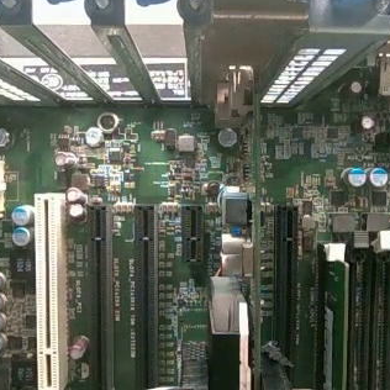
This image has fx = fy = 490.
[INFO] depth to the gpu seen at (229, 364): 0.12 m
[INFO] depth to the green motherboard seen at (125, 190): 0.22 m
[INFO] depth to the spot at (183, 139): 0.22 m
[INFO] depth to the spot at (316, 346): 0.21 m
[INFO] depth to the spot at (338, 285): 0.20 m
